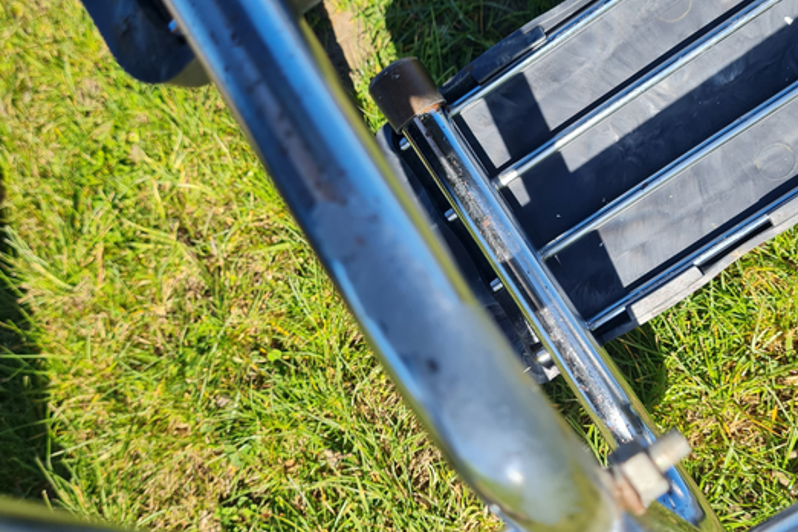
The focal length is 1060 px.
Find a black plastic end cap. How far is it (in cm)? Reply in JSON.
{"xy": [405, 92], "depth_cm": 62.4}
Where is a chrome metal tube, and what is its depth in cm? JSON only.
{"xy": [557, 320], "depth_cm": 58.0}
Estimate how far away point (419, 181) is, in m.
0.675
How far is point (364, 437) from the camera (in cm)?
78.2
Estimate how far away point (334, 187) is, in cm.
35.3
